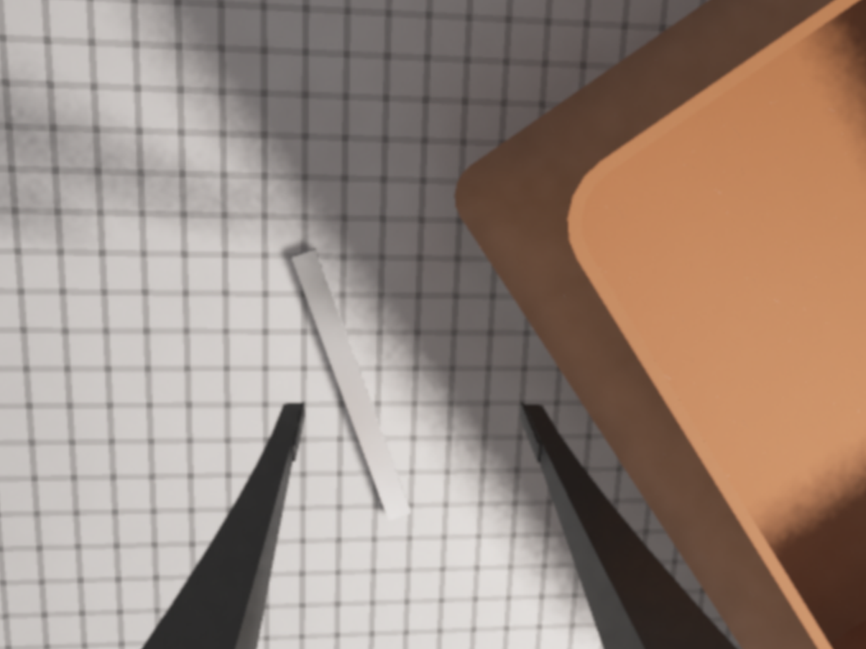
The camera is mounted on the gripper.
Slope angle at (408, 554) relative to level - 0 degrees
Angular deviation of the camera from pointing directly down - 16 degrees
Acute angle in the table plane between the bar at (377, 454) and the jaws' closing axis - 71 degrees
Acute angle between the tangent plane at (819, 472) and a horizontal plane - 0 degrees
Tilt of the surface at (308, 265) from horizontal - 1 degree
